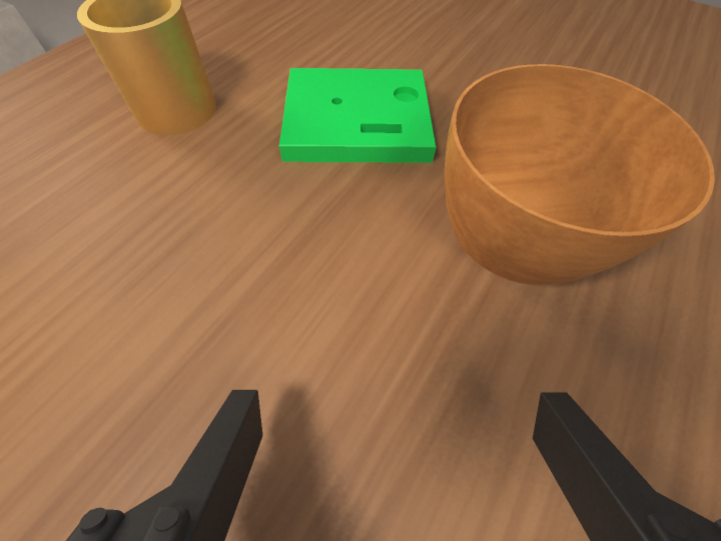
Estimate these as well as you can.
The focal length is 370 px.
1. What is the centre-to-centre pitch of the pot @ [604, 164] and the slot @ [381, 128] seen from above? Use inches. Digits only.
3.8
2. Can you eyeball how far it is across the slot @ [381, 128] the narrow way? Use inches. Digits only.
0.3
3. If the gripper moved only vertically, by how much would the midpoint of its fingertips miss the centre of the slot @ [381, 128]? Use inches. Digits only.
6.4
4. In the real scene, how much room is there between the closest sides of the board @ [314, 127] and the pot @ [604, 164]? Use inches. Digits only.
0.7
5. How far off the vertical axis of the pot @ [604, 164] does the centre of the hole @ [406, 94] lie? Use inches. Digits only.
4.4
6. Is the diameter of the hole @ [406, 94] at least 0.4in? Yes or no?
Yes.
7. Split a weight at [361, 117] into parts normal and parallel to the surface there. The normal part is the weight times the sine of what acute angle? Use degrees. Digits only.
90
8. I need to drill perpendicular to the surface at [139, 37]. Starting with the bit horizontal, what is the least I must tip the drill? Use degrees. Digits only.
0
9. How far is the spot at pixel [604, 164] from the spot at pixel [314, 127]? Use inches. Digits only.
6.3
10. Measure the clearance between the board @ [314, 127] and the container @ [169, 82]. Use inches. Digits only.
1.9
